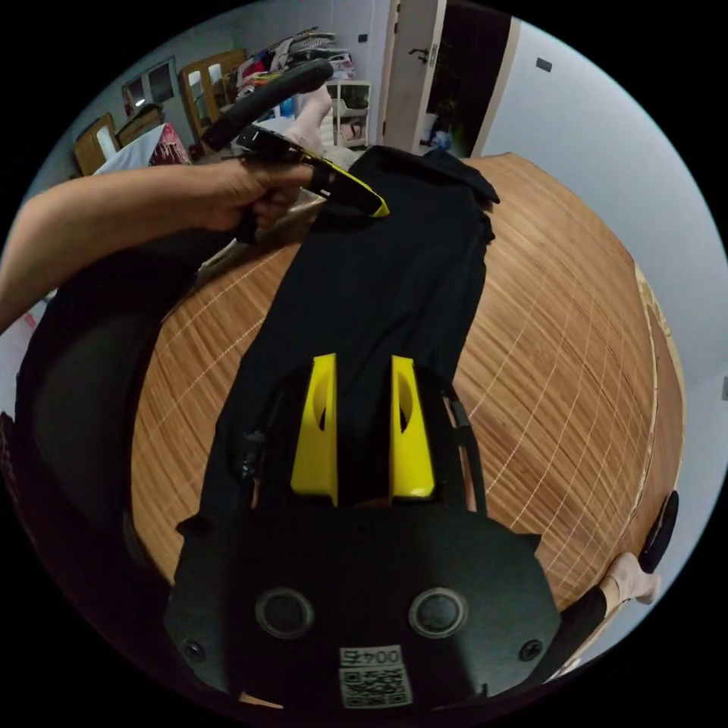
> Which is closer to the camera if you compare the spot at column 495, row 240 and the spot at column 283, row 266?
The spot at column 283, row 266, it seems.
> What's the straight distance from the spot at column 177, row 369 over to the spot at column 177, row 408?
About 0.049m apart.
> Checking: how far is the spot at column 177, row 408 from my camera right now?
Roughly 0.191m.
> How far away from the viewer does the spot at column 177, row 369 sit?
That's 0.204m.
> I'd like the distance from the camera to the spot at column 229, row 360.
About 0.211m.
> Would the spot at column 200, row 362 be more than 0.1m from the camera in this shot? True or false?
True.
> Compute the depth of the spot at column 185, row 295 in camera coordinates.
Maybe 0.229m.
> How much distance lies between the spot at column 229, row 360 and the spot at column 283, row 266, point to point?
About 0.138m, straight-line.
